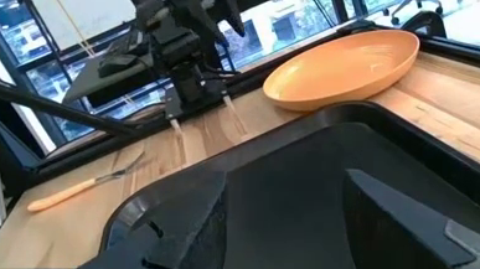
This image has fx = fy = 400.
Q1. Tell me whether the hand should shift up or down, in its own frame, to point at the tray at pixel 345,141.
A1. down

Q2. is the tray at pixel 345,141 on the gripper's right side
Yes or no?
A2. yes

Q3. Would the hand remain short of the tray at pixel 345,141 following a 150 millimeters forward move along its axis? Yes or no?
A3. yes

